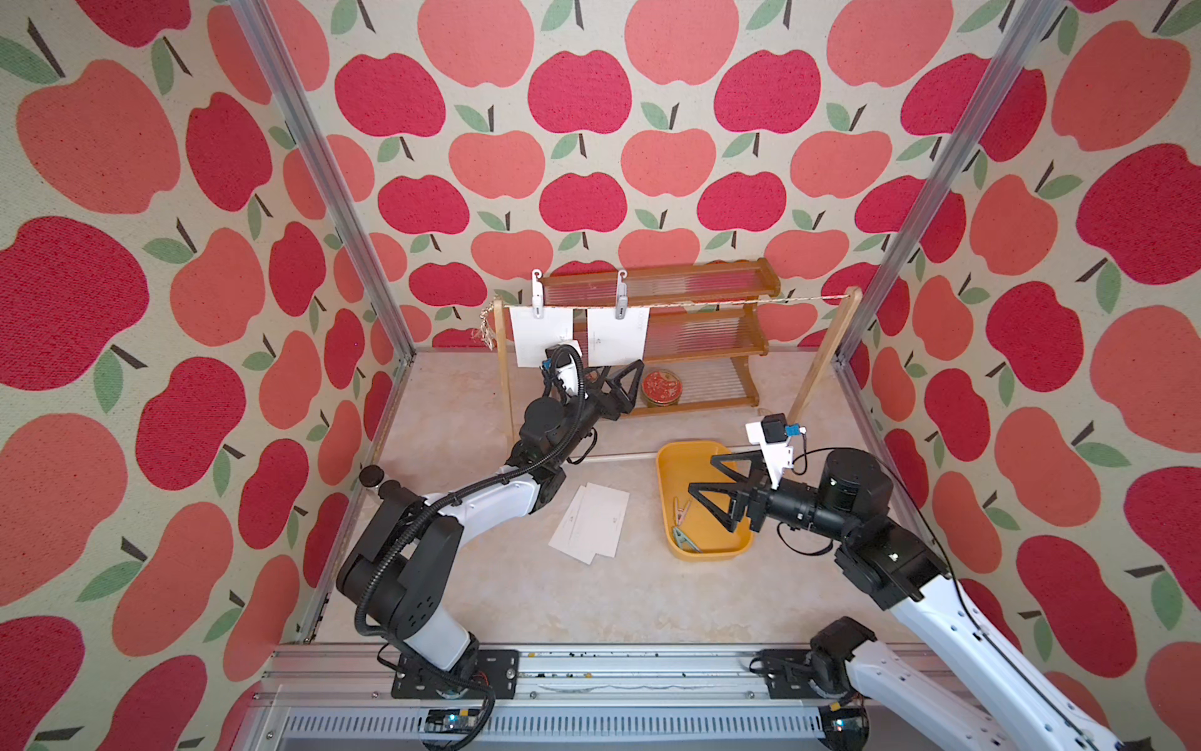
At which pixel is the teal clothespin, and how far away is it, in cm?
(680, 538), 89.0 cm
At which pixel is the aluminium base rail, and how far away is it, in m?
(565, 690), 0.742 m
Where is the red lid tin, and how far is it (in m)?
(660, 387), 1.102 m
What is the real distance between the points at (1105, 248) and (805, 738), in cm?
81.8
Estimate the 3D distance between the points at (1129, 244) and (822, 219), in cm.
49.4
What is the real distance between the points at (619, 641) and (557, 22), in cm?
104.1
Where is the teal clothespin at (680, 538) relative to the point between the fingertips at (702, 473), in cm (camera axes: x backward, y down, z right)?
-22.0, 16.5, 0.6
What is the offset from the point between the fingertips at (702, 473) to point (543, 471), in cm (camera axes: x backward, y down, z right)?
-0.9, -0.1, -23.3
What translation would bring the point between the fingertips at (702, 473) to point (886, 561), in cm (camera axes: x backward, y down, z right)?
16.4, 6.8, 16.7
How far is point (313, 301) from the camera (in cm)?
88.0
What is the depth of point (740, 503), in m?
0.58
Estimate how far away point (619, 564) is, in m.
0.88
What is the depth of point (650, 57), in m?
0.79
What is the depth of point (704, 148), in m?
0.90
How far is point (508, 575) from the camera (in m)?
0.87
